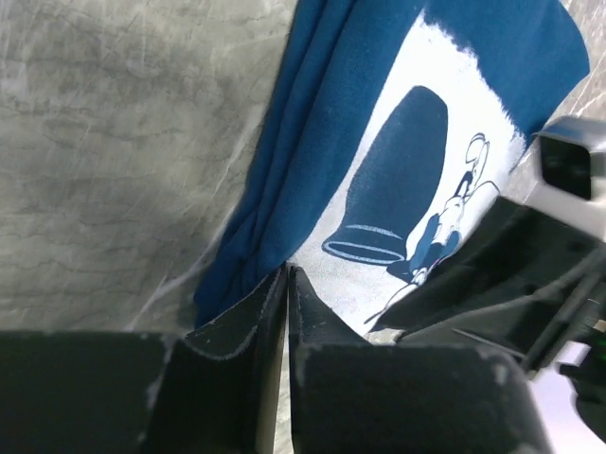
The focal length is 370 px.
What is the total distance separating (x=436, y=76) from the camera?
0.497 feet

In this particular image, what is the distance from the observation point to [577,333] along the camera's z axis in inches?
8.55

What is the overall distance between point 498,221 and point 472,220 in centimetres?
1.8

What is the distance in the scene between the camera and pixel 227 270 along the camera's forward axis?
5.81 inches

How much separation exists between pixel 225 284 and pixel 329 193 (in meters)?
0.06

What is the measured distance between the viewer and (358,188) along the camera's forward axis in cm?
15.1

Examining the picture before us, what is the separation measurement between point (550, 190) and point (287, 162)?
208 millimetres

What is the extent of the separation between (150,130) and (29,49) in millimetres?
33

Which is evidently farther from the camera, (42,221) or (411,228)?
(411,228)

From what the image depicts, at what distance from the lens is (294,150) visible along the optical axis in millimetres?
137

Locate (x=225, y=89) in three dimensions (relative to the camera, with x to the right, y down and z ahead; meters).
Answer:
(-0.025, -0.046, 0.122)

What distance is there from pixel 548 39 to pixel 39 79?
23.7 cm

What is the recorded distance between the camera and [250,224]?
14.4 cm

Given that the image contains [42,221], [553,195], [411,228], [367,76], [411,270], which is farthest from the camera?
[553,195]

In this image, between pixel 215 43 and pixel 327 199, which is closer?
pixel 215 43

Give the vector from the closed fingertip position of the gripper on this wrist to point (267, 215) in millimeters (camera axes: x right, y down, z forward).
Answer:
(-7, -23, -8)

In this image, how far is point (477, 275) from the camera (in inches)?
9.29

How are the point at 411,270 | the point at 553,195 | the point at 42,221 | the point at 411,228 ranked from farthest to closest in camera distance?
the point at 553,195, the point at 411,270, the point at 411,228, the point at 42,221

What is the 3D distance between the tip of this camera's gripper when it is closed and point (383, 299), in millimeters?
81

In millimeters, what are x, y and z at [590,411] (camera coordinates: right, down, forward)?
(214, 136, 273)

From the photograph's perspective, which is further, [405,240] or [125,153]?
[405,240]

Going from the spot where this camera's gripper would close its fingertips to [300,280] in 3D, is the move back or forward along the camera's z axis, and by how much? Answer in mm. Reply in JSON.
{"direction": "back", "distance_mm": 25}

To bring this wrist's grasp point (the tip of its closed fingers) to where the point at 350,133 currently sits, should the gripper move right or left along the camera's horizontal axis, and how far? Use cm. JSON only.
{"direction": "right", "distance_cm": 2.4}

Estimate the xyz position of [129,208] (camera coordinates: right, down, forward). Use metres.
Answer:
(-0.054, -0.007, 0.116)

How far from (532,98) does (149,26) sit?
21.8cm

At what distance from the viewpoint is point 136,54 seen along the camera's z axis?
10.1 centimetres

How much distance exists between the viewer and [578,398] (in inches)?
11.01
